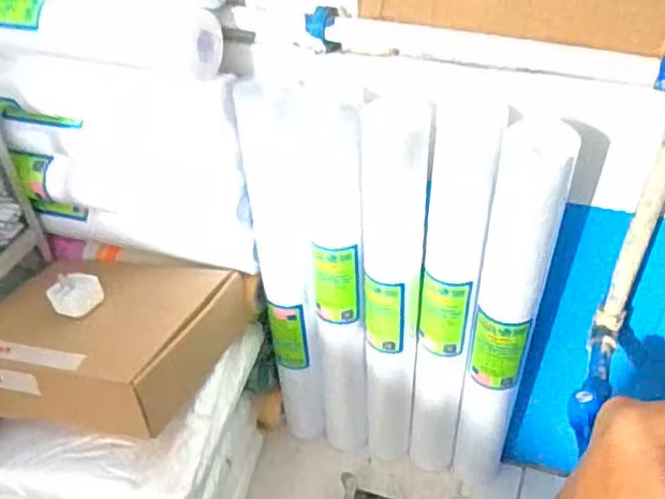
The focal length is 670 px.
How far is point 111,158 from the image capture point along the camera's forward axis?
2.459 ft

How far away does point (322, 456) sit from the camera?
0.90 meters

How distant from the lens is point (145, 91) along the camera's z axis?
68.2cm

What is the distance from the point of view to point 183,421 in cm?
69.5

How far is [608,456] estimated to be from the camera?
10.76 inches

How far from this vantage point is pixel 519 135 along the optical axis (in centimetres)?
55.8

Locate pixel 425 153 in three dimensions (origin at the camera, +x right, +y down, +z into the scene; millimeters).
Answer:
(84, -84, 613)

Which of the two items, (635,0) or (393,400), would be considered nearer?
(635,0)

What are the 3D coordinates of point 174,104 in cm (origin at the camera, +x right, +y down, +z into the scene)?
(-15.5, -14.0, 67.7)

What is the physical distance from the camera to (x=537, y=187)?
0.57 metres

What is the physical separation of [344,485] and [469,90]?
0.51 meters

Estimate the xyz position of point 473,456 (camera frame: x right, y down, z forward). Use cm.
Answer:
(17.9, 26.2, 82.3)

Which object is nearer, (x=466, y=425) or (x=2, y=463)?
(x=2, y=463)

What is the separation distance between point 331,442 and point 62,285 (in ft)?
1.38

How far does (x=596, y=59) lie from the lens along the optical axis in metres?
0.57

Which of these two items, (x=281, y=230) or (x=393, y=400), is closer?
(x=281, y=230)

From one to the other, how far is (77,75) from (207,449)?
0.40 meters

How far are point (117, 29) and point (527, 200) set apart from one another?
40.6cm

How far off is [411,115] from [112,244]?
17.76 inches

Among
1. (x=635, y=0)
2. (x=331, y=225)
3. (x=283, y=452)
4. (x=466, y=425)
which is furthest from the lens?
(x=283, y=452)

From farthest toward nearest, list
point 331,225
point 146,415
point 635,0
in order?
point 331,225, point 146,415, point 635,0

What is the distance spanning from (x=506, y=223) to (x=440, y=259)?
3.64 inches

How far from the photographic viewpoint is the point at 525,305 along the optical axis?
65.1 cm
